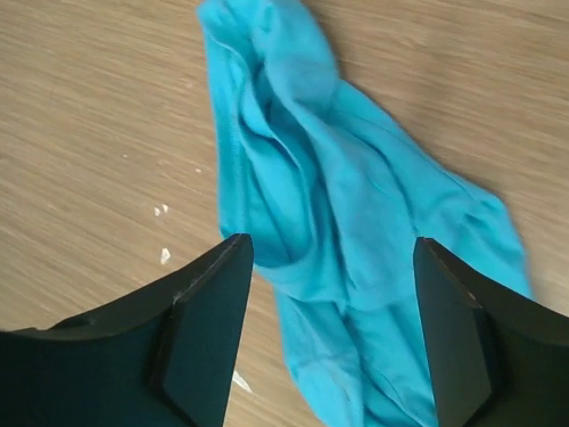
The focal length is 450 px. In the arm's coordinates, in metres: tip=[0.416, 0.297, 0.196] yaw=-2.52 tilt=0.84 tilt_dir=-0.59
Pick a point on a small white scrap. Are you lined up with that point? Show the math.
Small white scrap: at (244, 385)
Where the gripper would land, going straight down: (422, 191)
Gap right in the image ≈ -0.157 m
Gap up in the image ≈ -0.183 m
Image right, in the arm's axes = (cos(yaw), sin(yaw)) = (cos(-2.52), sin(-2.52)) = (-0.813, -0.582)
Image up, in the arm's axes = (-sin(yaw), cos(yaw)) = (0.582, -0.813)
Move = gap right * image right + gap up * image up = -0.157 * (-0.813, -0.582) + (-0.183) * (0.582, -0.813) = (0.021, 0.240) m
New position = tip + move = (0.416, 0.297) + (0.021, 0.240) = (0.437, 0.537) m
Distance to move = sqrt(0.021^2 + 0.240^2) = 0.241 m
Lined up (within 0.02 m)? 0.241 >= 0.02, so no
